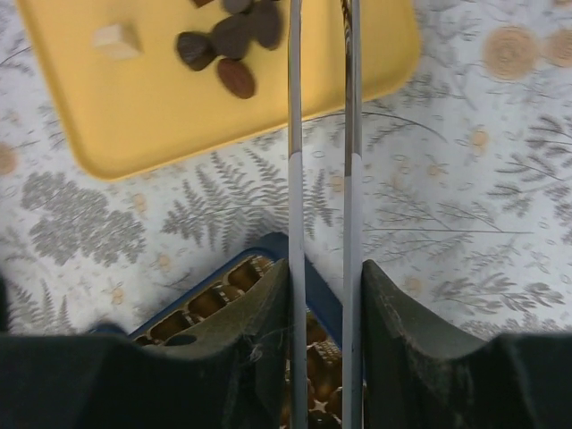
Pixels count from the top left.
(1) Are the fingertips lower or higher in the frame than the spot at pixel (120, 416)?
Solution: The fingertips are higher in the frame.
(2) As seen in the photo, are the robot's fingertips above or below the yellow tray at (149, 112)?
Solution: In the photo, the robot's fingertips are below the yellow tray at (149, 112).
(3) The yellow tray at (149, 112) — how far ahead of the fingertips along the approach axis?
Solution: About 202 mm, forward only.
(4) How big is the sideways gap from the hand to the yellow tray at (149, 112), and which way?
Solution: 153 mm to the left, approximately.
